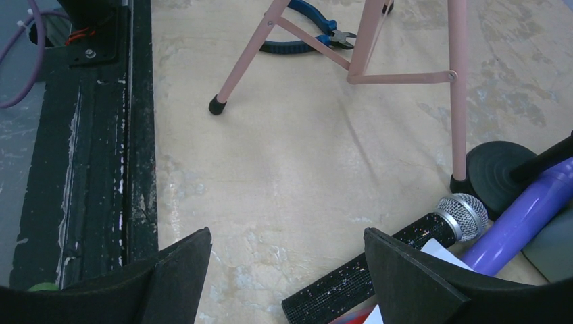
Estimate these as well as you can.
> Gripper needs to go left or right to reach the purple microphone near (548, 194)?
right
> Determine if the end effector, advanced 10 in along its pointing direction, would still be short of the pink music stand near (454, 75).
No
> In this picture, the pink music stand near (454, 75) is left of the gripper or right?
right
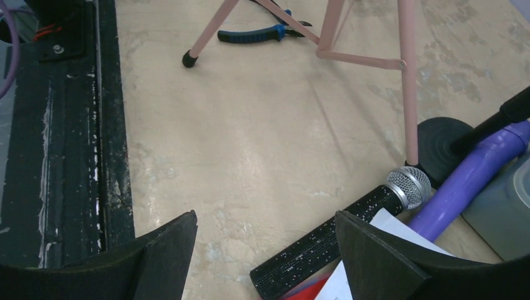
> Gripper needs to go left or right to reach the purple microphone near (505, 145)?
right
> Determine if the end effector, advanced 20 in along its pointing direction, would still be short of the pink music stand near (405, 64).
No
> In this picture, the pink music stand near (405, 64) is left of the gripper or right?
right
